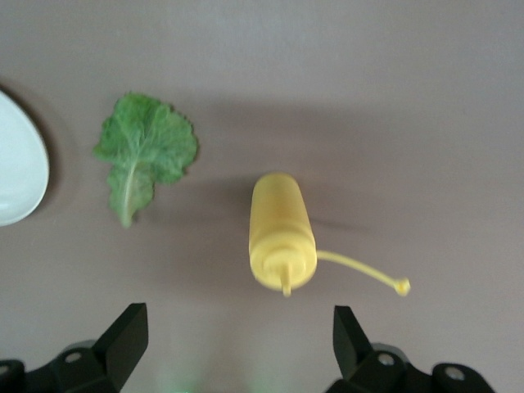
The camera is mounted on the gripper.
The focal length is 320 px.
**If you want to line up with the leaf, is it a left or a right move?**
left

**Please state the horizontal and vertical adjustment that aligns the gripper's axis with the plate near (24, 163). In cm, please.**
30.1 cm to the left, then 7.6 cm up

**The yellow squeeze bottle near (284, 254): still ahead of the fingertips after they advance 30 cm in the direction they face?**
no

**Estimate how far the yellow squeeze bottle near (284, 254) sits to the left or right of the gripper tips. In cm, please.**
3.0 cm to the right

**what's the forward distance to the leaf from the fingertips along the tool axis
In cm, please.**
24.6 cm

